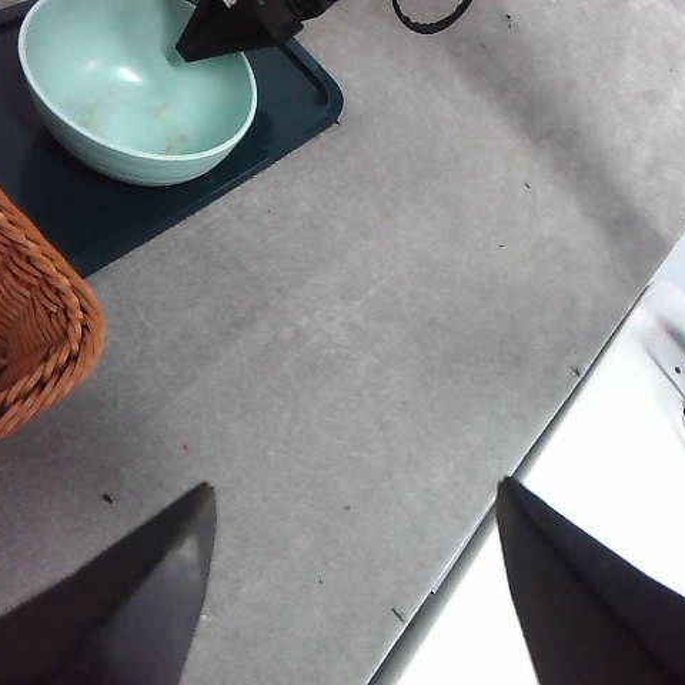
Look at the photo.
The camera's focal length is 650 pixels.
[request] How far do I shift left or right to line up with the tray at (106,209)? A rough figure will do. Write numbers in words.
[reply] left by six inches
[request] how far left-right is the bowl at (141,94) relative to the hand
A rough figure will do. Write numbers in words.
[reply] left by five inches
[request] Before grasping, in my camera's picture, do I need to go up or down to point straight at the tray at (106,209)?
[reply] up
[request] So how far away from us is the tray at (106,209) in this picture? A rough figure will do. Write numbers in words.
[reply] fourteen inches
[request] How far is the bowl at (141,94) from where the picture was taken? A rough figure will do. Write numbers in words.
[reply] sixteen inches
